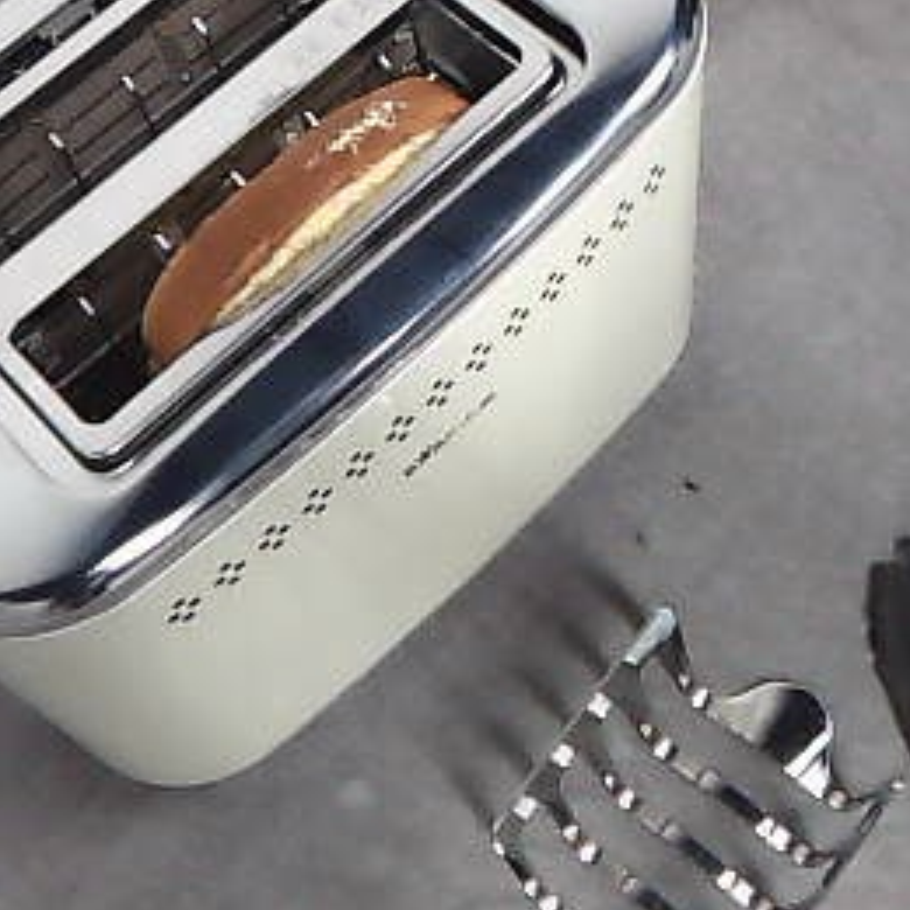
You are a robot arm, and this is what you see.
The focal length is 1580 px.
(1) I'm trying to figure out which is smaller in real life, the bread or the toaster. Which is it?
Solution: The bread
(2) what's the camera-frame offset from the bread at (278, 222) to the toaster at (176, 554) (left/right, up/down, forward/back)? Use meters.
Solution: Left 0.021m; down 0.074m; back 0.026m
